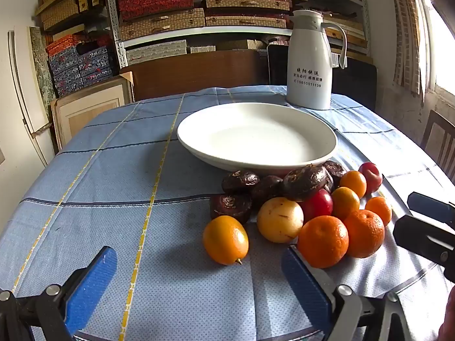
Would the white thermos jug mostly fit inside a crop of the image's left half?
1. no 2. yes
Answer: 1. no
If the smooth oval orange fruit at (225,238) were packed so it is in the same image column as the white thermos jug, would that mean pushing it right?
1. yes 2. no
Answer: 1. yes
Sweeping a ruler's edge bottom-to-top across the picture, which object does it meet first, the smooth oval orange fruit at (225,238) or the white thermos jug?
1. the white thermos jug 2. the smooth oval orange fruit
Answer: 2. the smooth oval orange fruit
